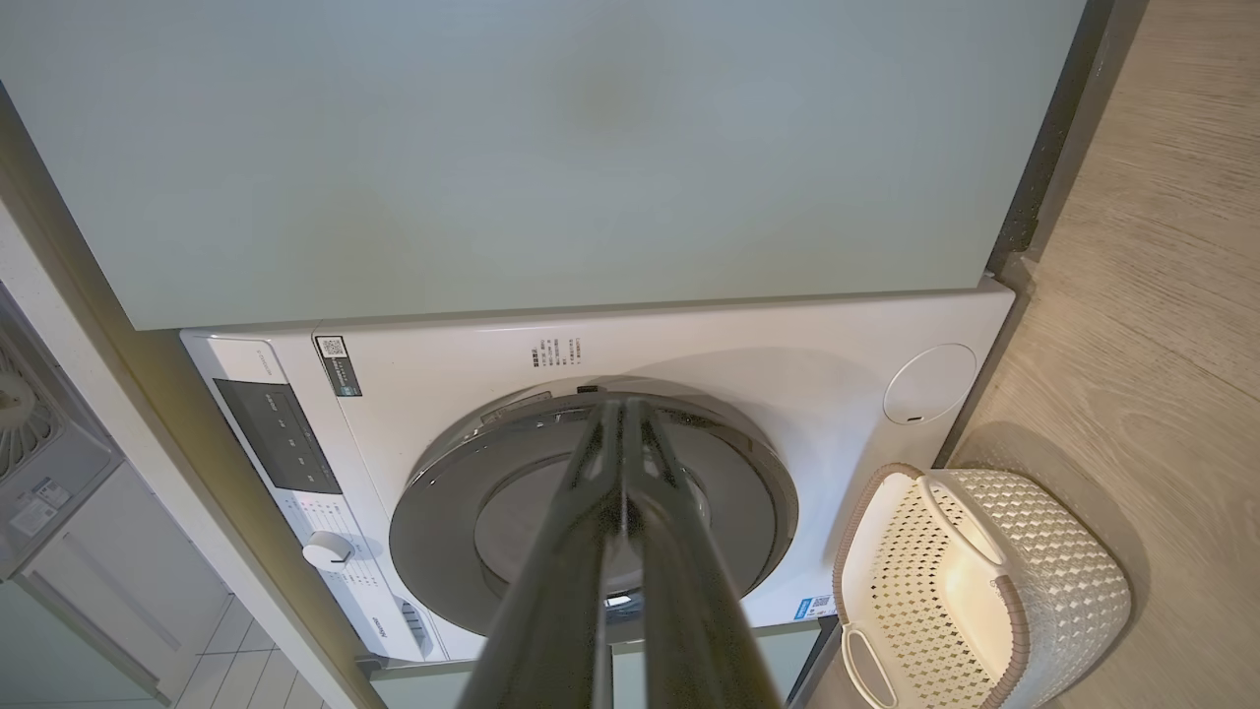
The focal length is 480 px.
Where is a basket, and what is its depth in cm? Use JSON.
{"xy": [956, 621], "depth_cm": 61.2}
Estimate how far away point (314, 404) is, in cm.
45.6
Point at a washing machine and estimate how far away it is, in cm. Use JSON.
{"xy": [409, 419], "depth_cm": 47.8}
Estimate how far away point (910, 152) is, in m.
0.40
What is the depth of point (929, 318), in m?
0.49
